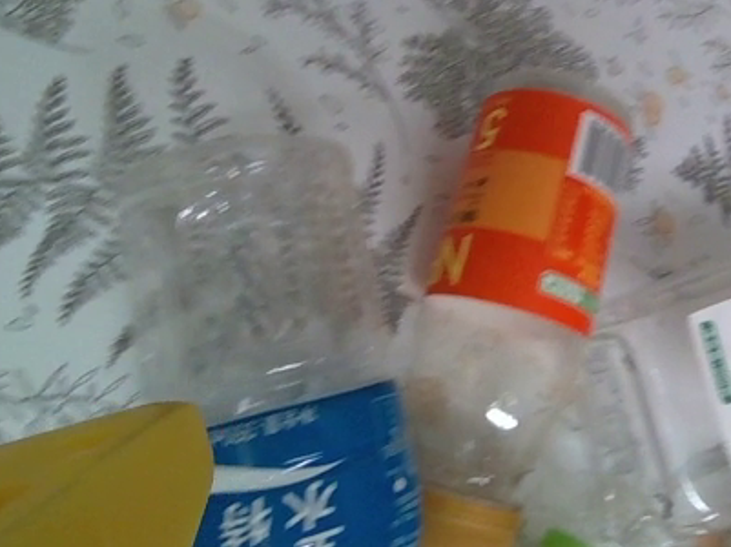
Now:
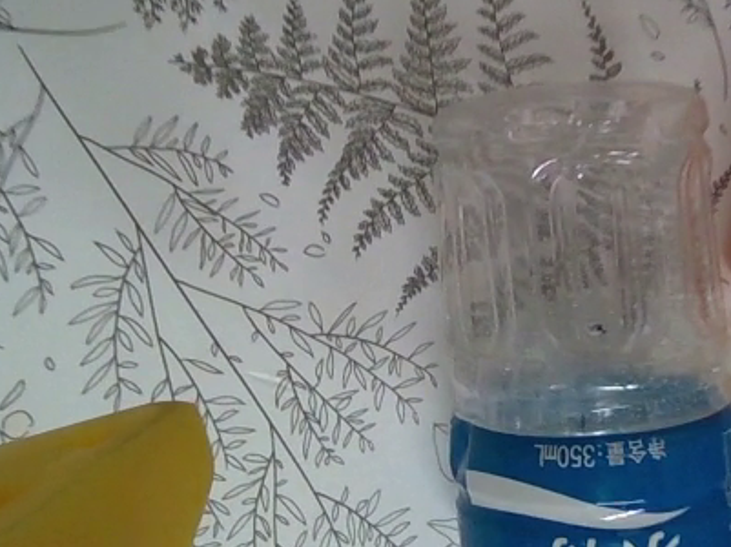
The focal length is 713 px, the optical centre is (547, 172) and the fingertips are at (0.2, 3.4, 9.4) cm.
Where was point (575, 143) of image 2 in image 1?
[220, 184]
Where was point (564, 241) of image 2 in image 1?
[221, 263]
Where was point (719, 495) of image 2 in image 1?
[372, 448]
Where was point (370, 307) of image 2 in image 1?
[82, 366]
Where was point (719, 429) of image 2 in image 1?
[371, 396]
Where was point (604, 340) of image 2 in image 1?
[261, 336]
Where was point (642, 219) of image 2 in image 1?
[285, 237]
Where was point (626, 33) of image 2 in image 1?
[310, 111]
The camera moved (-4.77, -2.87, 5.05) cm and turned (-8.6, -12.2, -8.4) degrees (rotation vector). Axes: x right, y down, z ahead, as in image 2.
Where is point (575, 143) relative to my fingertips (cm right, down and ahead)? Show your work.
Match in image 1: (220, 184)
Lens distortion: small
Without the rotation = (220, 184) rotated by (8.6, 12.2, 8.4) degrees = (396, 45)
Parallax in x = 396 - 575 = -179 px
Pixels from centre = 396 - 547 = -151 px
Depth = (focal length × move right - pixels from centre × move ahead) / parallax = (713 × (-4.77) - (-151) × 5.05) / (-179) = (-3401.01 - (-762.55)) / (-179) = -2638.46 / (-179) = 14.7 cm
Right of the camera = (x - centre x) × depth / focal length = (575 - 547) × 14.7 / 713 = 0.6 cm
Down from the camera = (y - centre y) × depth / focal length = (143 - 172) × 14.7 / 713 = -0.6 cm
From the fingertips = (right, down, depth) - fingertips = (0.6, -0.6, 14.7) - (0.2, 3.4, 9.4) = (0.4, -4.0, 5.3) cm
Between the fingers? no
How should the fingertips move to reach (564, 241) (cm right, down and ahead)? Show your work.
Match in image 1: (221, 263)
Lens distortion: small
Without the rotation = (221, 263) rotated by (8.6, 12.2, 8.4) degrees = (390, 119)
Parallax in x = 390 - 564 = -174 px
Pixels from centre = 390 - 547 = -157 px
Depth = (focal length × move right - pixels from centre × move ahead) / parallax = (713 × (-4.77) - (-157) × 5.05) / (-174) = (-3401.01 - (-792.85)) / (-174) = -2608.16 / (-174) = 15.0 cm
Right of the camera = (x - centre x) × depth / focal length = (564 - 547) × 15.0 / 713 = 0.4 cm
Down from the camera = (y - centre y) × depth / focal length = (241 - 172) × 15.0 / 713 = 1.5 cm
From the fingertips = (right, down, depth) - fingertips = (0.4, 1.5, 15.0) - (0.2, 3.4, 9.4) = (0.2, -1.9, 5.6) cm
Between the fingers? no
